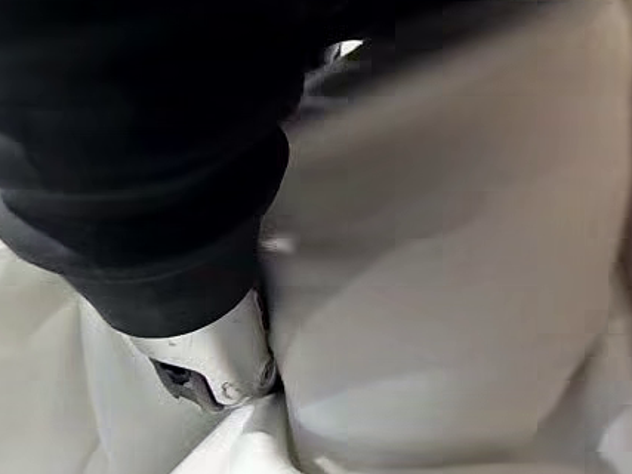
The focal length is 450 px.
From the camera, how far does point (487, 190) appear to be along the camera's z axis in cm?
8.7

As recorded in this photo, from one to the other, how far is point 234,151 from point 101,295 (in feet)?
0.09

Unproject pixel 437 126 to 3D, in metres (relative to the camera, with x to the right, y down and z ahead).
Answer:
(0.023, -0.020, 0.084)

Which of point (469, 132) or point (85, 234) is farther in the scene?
point (469, 132)

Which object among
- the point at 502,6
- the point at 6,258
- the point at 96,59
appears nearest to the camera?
the point at 96,59

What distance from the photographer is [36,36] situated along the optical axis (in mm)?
42

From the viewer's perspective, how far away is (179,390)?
0.07 meters

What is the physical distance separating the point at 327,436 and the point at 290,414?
0.036ft

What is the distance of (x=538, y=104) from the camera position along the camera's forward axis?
0.274 ft

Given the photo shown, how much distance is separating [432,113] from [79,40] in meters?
0.06

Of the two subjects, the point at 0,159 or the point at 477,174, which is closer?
the point at 0,159

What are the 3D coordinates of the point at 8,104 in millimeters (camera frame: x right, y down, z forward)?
(-31, -13, 48)

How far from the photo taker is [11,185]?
0.06 m

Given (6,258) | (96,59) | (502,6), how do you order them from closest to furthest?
(96,59), (502,6), (6,258)

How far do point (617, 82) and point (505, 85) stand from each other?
2.0 cm

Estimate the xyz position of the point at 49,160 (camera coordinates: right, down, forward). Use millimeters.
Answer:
(-28, -8, 50)

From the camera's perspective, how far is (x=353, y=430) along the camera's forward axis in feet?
0.25

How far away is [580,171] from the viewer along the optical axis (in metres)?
0.09

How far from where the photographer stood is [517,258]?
0.08 meters

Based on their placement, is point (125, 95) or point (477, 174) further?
point (477, 174)

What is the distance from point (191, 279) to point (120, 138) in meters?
0.02

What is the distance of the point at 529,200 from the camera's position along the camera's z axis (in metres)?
0.09

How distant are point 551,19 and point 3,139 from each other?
76mm
